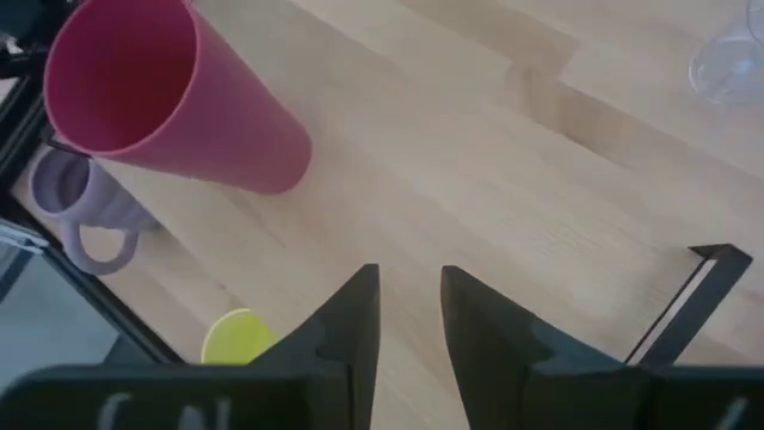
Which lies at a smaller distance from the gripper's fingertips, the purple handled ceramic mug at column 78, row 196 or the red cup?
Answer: The red cup
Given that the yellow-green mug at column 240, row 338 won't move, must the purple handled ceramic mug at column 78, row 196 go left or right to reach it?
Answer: Right
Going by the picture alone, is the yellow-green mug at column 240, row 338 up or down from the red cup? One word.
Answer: Down
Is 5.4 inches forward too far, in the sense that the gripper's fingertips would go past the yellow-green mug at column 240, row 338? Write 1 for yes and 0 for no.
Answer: 0
